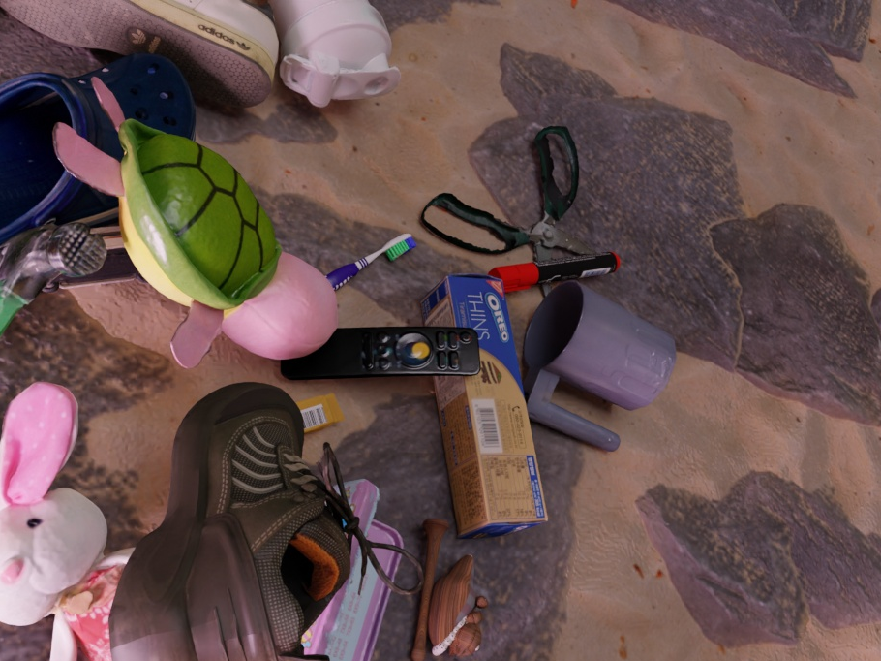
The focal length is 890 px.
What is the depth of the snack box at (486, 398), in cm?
71.4
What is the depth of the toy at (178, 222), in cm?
58.9
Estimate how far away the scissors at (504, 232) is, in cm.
84.3
